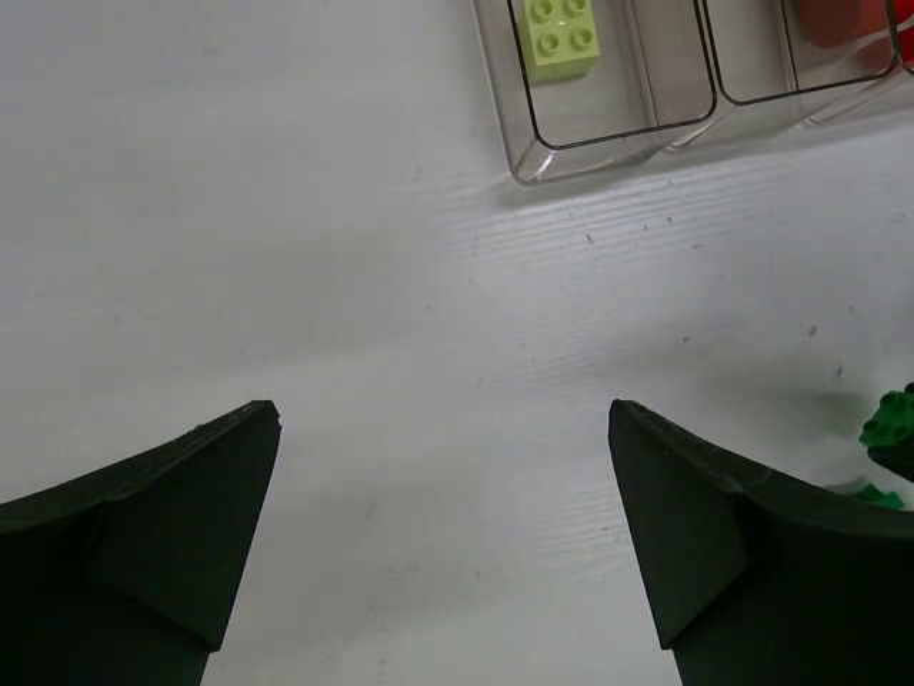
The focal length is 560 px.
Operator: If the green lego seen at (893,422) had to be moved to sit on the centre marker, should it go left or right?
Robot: left
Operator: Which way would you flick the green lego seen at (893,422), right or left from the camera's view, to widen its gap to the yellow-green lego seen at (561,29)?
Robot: right
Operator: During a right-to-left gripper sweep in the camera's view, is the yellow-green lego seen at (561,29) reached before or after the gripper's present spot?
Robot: before
